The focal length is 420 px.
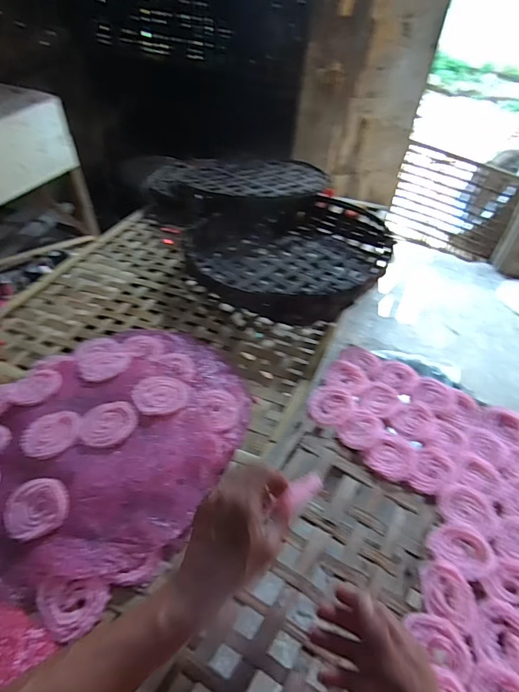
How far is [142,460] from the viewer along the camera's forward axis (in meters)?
0.558

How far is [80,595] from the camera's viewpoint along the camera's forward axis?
0.463 meters

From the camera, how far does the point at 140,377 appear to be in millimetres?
652

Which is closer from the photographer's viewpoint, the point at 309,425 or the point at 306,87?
the point at 309,425

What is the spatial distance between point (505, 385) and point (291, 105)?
1.741 meters

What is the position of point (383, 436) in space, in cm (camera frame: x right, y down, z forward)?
(18.5, 13.6, 62.7)

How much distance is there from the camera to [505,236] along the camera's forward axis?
7.561 ft

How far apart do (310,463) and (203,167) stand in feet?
3.030

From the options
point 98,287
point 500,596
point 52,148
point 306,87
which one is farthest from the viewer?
point 306,87

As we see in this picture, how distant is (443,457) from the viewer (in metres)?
0.612

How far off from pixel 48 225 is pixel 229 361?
58.64 inches

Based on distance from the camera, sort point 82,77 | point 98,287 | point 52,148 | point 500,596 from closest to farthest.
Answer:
point 500,596, point 98,287, point 52,148, point 82,77

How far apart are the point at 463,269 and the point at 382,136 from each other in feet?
3.004

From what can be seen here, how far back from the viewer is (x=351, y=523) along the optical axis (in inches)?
21.25

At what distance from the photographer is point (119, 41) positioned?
217.3cm

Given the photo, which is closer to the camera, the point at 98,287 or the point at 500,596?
the point at 500,596

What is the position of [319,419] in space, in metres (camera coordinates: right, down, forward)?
(0.092, 0.113, 0.643)

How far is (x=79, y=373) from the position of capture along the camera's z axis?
2.171 ft

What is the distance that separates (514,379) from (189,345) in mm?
1744

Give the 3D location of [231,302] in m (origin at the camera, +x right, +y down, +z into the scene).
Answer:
(-0.057, -0.088, 0.844)

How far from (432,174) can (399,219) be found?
28.8cm

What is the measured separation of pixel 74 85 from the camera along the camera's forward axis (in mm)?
2226

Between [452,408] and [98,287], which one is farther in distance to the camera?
[98,287]
